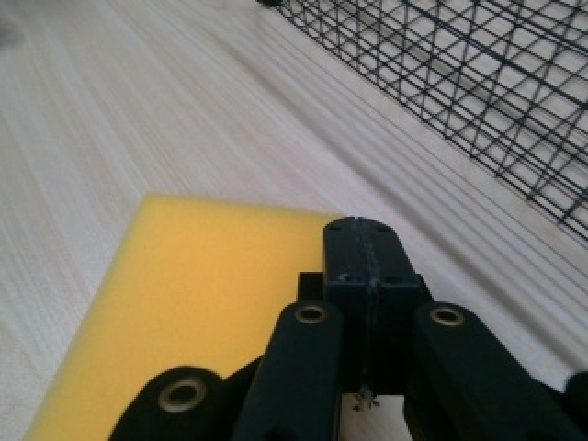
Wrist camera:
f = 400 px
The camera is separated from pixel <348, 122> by 0.176 m.
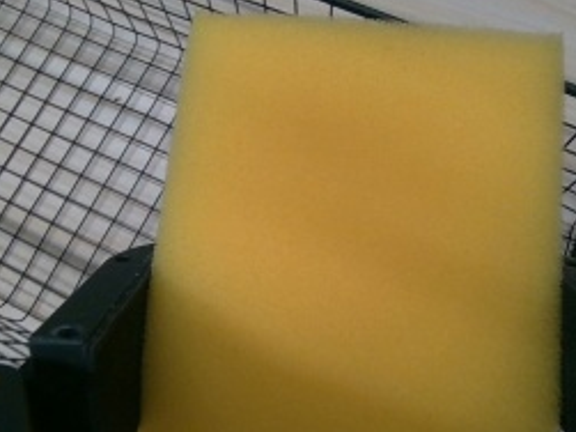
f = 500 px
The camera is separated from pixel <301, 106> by 0.085 m.
